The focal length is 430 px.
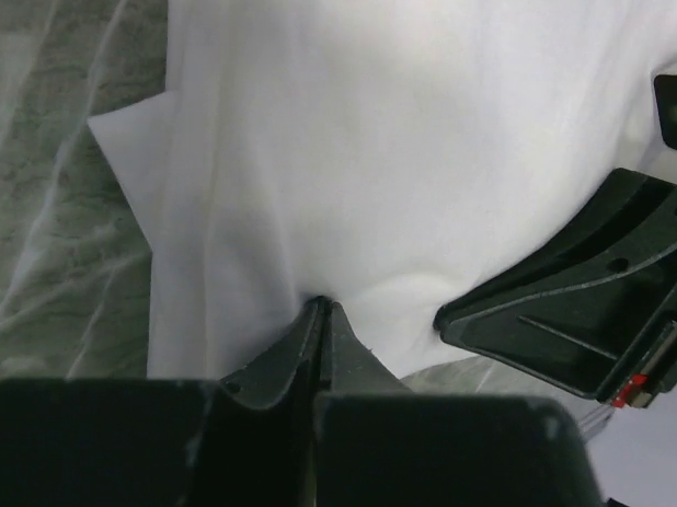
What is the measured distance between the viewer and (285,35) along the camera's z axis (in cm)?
11.0

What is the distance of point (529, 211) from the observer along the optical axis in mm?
189

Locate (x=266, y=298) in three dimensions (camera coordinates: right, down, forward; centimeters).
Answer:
(-2.3, 1.4, 13.6)

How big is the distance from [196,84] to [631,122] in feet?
0.688

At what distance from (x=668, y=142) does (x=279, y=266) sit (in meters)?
0.213

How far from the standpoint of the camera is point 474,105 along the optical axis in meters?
0.151

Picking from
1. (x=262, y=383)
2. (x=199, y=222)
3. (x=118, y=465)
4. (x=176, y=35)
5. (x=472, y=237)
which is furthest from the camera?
(x=472, y=237)

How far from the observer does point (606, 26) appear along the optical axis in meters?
0.171

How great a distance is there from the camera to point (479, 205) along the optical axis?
0.565 ft

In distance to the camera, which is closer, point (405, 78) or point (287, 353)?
point (287, 353)

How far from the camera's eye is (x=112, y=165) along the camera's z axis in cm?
10.2

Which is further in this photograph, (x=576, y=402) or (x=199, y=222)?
(x=576, y=402)

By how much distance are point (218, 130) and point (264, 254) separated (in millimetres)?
38

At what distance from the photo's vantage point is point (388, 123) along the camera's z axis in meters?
0.137

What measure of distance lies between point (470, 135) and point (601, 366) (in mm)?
125

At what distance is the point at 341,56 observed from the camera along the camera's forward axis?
11.9 cm

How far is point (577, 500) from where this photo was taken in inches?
1.11

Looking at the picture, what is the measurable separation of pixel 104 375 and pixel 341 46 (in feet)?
0.379

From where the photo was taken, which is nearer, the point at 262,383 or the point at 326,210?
the point at 262,383

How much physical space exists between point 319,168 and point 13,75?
2.96 inches

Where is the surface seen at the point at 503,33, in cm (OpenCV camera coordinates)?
(5.6, -7.5, 14.5)

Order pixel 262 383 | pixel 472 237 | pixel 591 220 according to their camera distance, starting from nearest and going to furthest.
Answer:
pixel 262 383, pixel 472 237, pixel 591 220

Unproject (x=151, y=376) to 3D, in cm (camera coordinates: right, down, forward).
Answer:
(-5.8, 3.8, 13.2)
